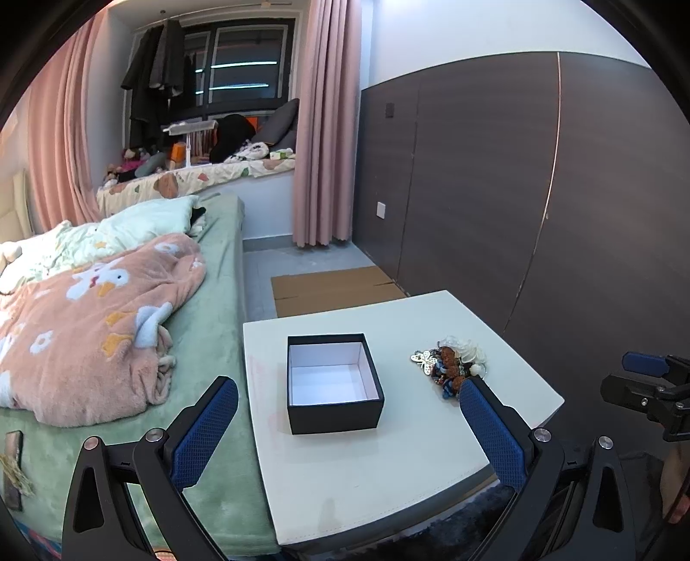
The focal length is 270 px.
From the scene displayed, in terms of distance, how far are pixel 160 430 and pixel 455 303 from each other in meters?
0.562

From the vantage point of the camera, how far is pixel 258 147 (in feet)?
5.347

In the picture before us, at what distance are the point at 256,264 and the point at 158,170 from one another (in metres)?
1.301

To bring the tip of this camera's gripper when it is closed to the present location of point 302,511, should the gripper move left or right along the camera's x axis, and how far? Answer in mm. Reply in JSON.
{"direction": "left", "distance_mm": 45}

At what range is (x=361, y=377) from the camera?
14.34 inches

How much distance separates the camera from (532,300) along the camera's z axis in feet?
2.244

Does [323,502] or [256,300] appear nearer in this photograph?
[323,502]

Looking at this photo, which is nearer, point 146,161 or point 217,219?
point 217,219

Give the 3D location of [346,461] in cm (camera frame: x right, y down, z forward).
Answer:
(0.0, 17.9, 25.7)

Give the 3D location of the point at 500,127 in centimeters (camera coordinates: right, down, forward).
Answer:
(51.3, -57.7, 63.7)

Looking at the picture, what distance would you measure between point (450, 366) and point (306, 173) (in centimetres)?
153.7

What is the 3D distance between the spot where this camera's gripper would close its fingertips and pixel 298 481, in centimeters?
19.3

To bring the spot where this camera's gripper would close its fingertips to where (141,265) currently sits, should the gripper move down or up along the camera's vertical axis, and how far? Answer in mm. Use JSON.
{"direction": "up", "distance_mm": 114}

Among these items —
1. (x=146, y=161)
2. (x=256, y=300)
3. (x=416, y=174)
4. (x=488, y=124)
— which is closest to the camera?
(x=488, y=124)

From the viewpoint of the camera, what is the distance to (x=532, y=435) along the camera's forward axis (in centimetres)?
6.1

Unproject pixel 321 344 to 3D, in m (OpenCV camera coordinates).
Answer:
(-0.035, 0.060, 0.356)

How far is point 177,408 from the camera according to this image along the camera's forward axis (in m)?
0.285

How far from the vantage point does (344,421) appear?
27.8cm

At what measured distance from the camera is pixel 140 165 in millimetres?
1548

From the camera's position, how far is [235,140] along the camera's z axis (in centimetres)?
164.9

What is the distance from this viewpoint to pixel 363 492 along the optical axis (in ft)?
0.736

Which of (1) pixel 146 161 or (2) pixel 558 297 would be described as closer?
(2) pixel 558 297

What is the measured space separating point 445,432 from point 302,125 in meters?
1.685

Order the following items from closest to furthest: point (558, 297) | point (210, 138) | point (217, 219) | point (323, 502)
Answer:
1. point (323, 502)
2. point (558, 297)
3. point (217, 219)
4. point (210, 138)

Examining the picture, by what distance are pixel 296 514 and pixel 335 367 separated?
0.216 metres

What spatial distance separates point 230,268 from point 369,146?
131.4 centimetres

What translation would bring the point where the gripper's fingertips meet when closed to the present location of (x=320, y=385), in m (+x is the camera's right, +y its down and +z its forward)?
(-0.036, 0.082, 0.218)
